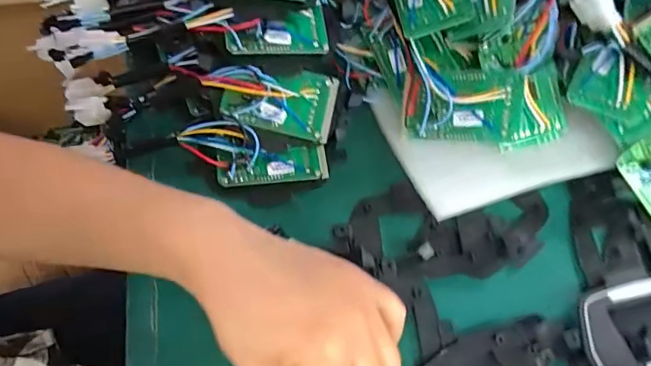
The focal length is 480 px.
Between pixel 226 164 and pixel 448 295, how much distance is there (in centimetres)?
17.9

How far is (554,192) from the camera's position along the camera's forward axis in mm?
375

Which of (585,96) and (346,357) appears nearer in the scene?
(346,357)

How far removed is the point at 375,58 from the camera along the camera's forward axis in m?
0.386

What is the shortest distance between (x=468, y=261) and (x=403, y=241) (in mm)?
45

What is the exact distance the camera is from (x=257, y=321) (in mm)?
212

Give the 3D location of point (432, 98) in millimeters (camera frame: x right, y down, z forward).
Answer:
(77, -62, 362)

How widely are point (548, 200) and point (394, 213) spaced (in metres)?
0.116

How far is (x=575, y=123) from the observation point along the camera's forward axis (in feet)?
1.197

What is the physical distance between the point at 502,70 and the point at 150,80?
264mm

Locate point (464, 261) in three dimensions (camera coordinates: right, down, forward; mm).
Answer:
(94, 55, 338)

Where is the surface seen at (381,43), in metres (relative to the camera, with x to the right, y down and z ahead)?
(0.043, -0.111, 0.390)

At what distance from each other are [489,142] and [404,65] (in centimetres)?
8.8

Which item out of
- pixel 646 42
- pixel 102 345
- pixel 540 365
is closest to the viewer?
pixel 540 365

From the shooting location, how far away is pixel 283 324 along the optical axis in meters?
0.207

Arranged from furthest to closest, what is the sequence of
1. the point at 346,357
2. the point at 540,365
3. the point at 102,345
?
1. the point at 102,345
2. the point at 540,365
3. the point at 346,357

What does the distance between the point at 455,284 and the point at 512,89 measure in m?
0.139

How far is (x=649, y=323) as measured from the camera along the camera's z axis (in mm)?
335

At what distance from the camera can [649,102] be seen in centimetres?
35.2

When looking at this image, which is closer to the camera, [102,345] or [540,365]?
[540,365]

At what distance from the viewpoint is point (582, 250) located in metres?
0.357

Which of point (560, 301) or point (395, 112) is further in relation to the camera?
point (395, 112)

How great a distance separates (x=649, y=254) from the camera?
35.5 cm
